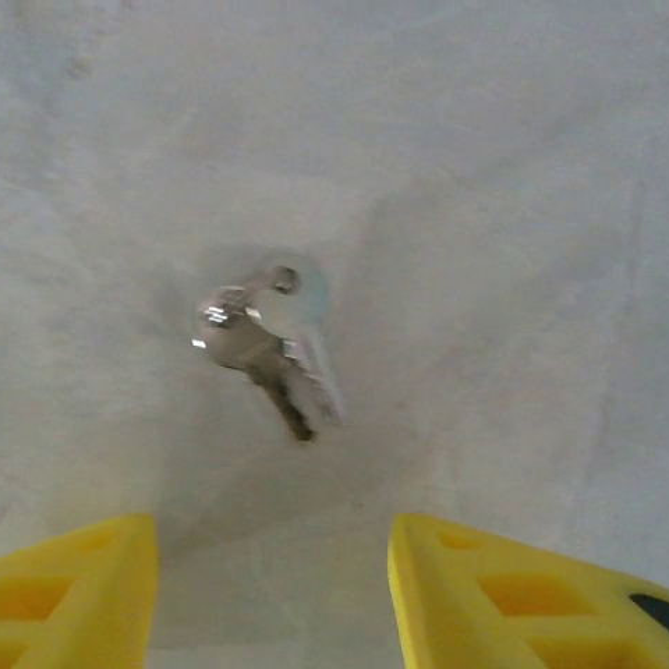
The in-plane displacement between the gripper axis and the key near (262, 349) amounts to 0 inches to the left and 1 inch up.
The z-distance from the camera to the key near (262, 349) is 4 inches.
